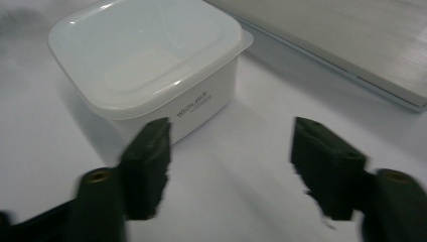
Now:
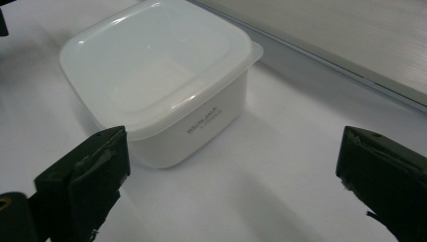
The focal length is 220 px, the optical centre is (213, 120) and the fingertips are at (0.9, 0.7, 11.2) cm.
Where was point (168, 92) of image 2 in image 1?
[158, 75]
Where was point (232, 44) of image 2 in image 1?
[222, 31]
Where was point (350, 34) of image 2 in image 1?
[337, 30]
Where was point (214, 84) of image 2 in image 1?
[204, 67]
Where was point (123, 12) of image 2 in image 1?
out of view
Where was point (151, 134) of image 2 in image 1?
[142, 114]
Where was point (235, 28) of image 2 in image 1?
[225, 16]
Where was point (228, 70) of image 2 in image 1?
[218, 54]
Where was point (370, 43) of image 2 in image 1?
[354, 39]
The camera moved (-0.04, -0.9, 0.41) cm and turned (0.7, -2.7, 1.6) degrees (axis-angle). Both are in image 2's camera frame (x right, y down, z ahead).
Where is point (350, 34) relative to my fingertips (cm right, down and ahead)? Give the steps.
Same point in image 1: (337, 30)
Lens distortion: small
Corrected for the turn = (337, 30) rotated by (-0.7, 2.7, -1.6) degrees = (348, 27)
Disparity in y = 27 - 34 = -7 px, too small to triangulate
Estimated depth ≈ 21.2 cm
Right of the camera ≈ 13.5 cm
Down from the camera ≈ -8.4 cm
Offset = (right, down, depth) - fingertips = (13.5, -8.4, 21.2) - (0.9, 0.7, 11.2) = (12.6, -9.1, 10.0) cm
If I closed now, would that point be between the fingertips? no
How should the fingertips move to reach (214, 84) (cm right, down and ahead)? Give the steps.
Same point in image 1: (204, 67)
Lens distortion: small
Corrected for the turn = (204, 67) rotated by (-0.7, 2.7, -1.6) degrees = (213, 70)
Disparity in y = 70 - 84 = -14 px
Pixels from centre = 70 - 120 = -50 px
Depth = (focal length × move down - pixels from centre × move ahead) / disparity = (220 × (-0.9) - (-50) × 0.41) / (-14) = (-198 - (-20.5)) / (-14) = -177.5 / (-14) = 12.7 cm
Right of the camera = (x - centre x) × depth / focal length = (214 - 213) × 12.7 / 220 = 0.1 cm
Down from the camera = (y - centre y) × depth / focal length = (84 - 120) × 12.7 / 220 = -2.1 cm
Offset = (right, down, depth) - fingertips = (0.1, -2.1, 12.7) - (0.9, 0.7, 11.2) = (-0.8, -2.8, 1.5) cm
If I closed now, would that point be between the fingertips? no
